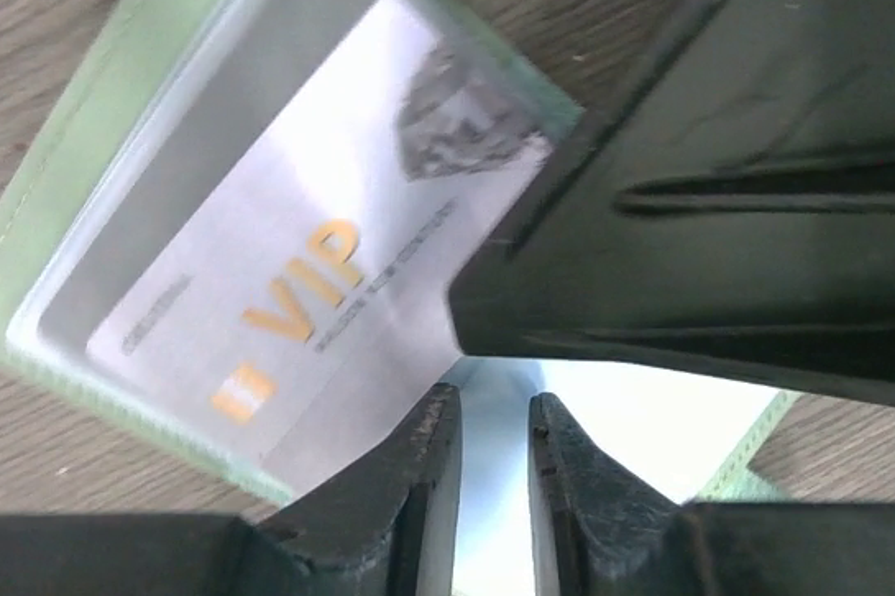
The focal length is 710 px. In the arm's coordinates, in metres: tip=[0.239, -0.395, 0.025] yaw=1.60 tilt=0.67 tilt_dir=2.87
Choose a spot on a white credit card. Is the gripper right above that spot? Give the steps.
White credit card: at (278, 334)
Spot straight below the gripper: (487, 402)
Offset right in the picture ~ -0.041 m
Offset up in the picture ~ 0.018 m
Picture right, in the arm's axes = (cos(yaw), sin(yaw)) = (cos(1.60), sin(1.60)) = (-0.029, 1.000)
Picture up, in the arm's axes = (-sin(yaw), cos(yaw)) = (-1.000, -0.029)
Move = offset right * picture right + offset up * picture up = -0.041 * (-0.029, 1.000) + 0.018 * (-1.000, -0.029) = (-0.017, -0.042) m
Goal = tip + move = (0.239, -0.395) + (-0.017, -0.042) = (0.222, -0.437) m
Distance to move = sqrt((-0.017)**2 + (-0.042)**2) = 0.045 m
Lined up (within 0.02 m)? 0.045 >= 0.02, so no
